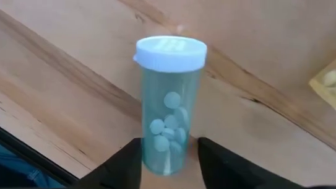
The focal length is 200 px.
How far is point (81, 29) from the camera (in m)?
0.096
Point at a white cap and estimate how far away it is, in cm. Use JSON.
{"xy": [171, 51], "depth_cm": 7.3}
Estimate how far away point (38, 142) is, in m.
0.150
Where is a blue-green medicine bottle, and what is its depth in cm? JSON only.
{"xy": [169, 111], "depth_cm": 8.9}
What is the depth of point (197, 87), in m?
0.093
